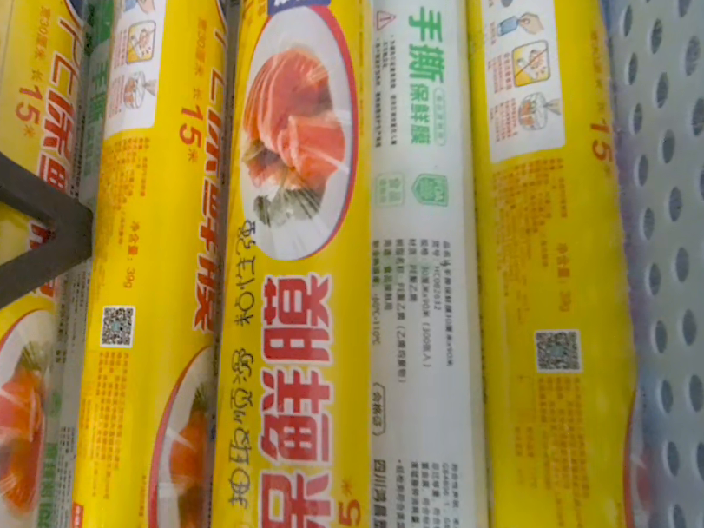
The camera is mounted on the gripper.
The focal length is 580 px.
Q1. Hey, which is nearer the camera, pixel <187, 496> or the green label seen at <417, 150>?
(A) the green label seen at <417, 150>
(B) pixel <187, 496>
A1. (B)

Q2. Tell me the distance from the viewpoint to pixel <80, 170>.
(A) 7.1 inches
(B) 3.6 inches
A2. (A)

Q3. How far is pixel <657, 82> located from the green label seen at <417, 150>?
(A) 4.3 inches
(B) 7.6 inches
(C) 2.4 inches
A3. (C)

Q4. What is the distance between the camera and pixel <657, 82>?
(A) 0.7 inches
(B) 1.6 inches
(C) 7.5 inches
(D) 3.5 inches
A4. (C)

Q5. In this picture, how far from the camera is pixel <552, 353>?
(A) 7.3 inches
(B) 4.5 inches
A5. (A)

Q6. Which of pixel <703, 35> and pixel <470, 95> is the camera farther from?
(A) pixel <703, 35>
(B) pixel <470, 95>
A6. (B)

